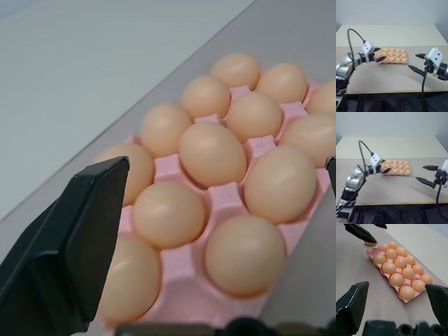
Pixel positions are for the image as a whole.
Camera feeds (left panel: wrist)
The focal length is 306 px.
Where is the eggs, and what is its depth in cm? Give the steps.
Pixel: (212, 152)
Edge pixels: (204, 122), (218, 185)
Span in pixels = sqrt((218 - 204)**2 + (185 - 122)**2) = 65 px
True span ~ 4.2 cm
Distance = focal length * true span / span in pixels = 306 * 4.2 / 65 = 19.8 cm
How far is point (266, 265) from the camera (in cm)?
14.3
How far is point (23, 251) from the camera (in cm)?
6.0
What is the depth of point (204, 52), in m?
0.359
